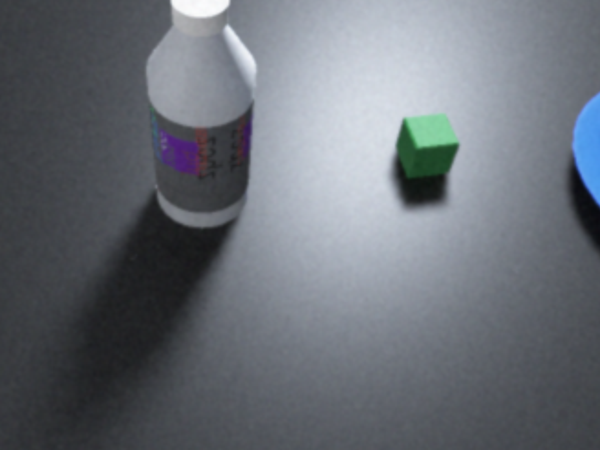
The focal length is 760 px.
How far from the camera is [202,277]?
48.1 cm

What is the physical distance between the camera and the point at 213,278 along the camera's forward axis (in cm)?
48.1

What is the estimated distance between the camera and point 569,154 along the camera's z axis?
0.578m

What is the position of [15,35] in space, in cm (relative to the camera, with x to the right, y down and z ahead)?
(-22.8, -15.2, 60.4)

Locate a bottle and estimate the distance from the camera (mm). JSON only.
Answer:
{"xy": [202, 110], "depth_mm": 421}

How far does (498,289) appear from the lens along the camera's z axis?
49.7 cm

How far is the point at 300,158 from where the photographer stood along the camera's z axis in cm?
55.1

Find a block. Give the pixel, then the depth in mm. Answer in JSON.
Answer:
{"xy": [427, 145], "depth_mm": 526}

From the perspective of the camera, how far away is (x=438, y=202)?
1.763 feet

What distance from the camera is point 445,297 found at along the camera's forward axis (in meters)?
0.489

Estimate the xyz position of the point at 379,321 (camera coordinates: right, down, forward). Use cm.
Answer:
(4.9, 6.0, 47.4)

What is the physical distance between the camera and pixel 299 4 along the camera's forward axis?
2.165ft
